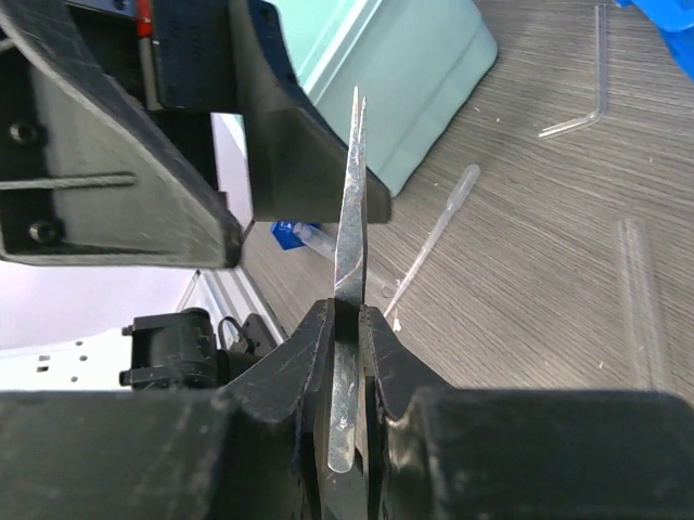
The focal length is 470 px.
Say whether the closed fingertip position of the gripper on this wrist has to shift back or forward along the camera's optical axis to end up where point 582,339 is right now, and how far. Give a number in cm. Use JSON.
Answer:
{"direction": "forward", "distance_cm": 12.9}

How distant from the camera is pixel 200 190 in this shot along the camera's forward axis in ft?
0.393

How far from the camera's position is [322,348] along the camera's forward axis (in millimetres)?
104

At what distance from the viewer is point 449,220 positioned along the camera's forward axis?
38.6cm

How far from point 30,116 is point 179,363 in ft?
0.949

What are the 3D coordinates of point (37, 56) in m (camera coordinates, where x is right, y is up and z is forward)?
(-0.080, 0.053, 0.122)

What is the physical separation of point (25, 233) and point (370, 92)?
0.267m

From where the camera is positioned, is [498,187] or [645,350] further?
[498,187]

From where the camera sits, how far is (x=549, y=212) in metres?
0.321

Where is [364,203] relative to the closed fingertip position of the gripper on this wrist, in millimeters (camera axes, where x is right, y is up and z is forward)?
(6, 36, 4)

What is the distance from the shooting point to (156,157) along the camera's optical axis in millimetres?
120

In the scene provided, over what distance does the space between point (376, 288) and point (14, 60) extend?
326 millimetres

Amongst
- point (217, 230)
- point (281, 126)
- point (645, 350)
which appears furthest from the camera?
point (645, 350)

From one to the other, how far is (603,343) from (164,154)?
0.257m

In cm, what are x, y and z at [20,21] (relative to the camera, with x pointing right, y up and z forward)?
(-8.6, 6.3, 12.4)

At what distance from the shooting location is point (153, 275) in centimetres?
72.2

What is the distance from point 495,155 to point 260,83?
230 mm

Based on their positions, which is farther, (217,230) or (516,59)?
(516,59)

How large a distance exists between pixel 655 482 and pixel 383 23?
1.119 ft

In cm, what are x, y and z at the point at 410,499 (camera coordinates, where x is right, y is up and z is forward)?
(0.6, -2.2, 4.2)

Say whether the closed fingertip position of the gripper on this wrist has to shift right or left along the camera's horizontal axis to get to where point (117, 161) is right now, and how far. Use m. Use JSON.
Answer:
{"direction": "left", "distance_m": 0.063}

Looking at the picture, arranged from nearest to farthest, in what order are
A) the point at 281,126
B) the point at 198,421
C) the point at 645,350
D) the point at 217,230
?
the point at 198,421 < the point at 217,230 < the point at 281,126 < the point at 645,350

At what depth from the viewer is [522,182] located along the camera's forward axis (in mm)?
344

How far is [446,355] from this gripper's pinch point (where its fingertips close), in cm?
22.0

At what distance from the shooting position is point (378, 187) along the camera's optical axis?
18.0 cm

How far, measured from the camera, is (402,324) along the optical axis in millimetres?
391
